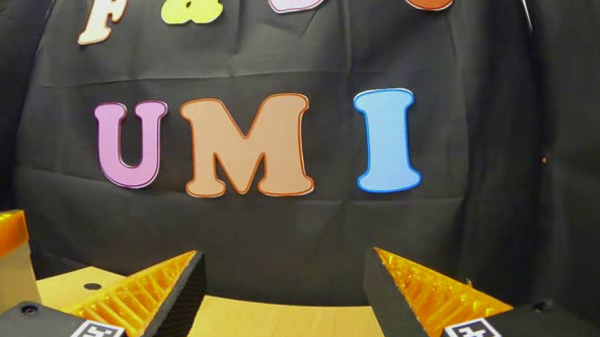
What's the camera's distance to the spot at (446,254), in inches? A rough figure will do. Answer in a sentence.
The z-distance from the camera to the spot at (446,254) is 31 in.
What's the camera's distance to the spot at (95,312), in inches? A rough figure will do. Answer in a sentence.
The z-distance from the camera to the spot at (95,312) is 3 in.
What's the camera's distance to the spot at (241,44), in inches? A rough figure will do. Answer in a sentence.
The z-distance from the camera to the spot at (241,44) is 36 in.
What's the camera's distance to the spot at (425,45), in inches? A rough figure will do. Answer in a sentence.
The z-distance from the camera to the spot at (425,45) is 31 in.
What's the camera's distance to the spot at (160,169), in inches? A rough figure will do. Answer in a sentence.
The z-distance from the camera to the spot at (160,169) is 36 in.
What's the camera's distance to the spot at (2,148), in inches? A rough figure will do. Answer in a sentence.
The z-distance from the camera to the spot at (2,148) is 38 in.
